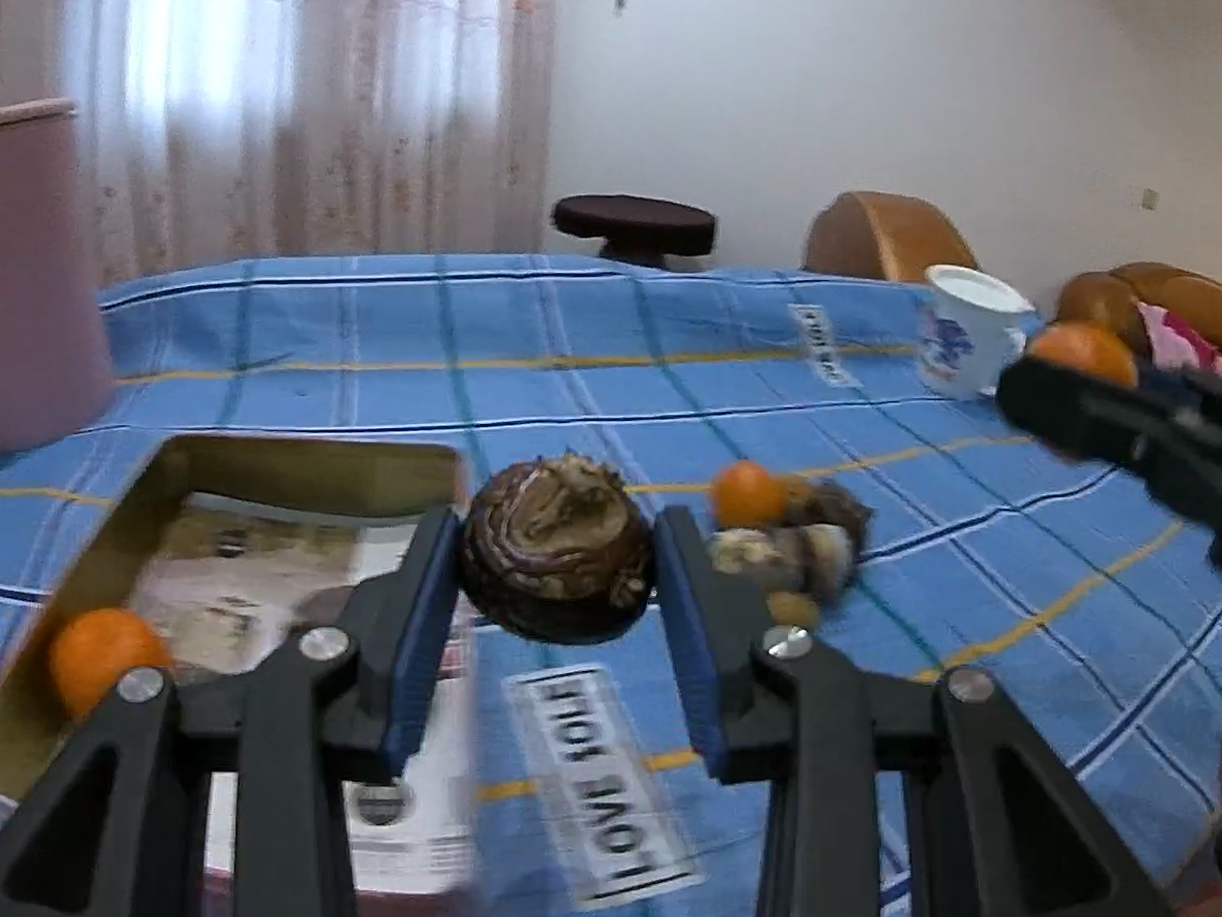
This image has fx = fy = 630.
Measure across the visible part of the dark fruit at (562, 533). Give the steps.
Physical size: about 3.6 cm
Edge pixels: (543, 641), (576, 455)
Size in pixels = sqrt((576 - 543)^2 + (641 - 455)^2) = 189 px
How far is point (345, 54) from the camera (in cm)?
130.5
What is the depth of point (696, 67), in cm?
236.2
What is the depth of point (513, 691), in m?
0.206
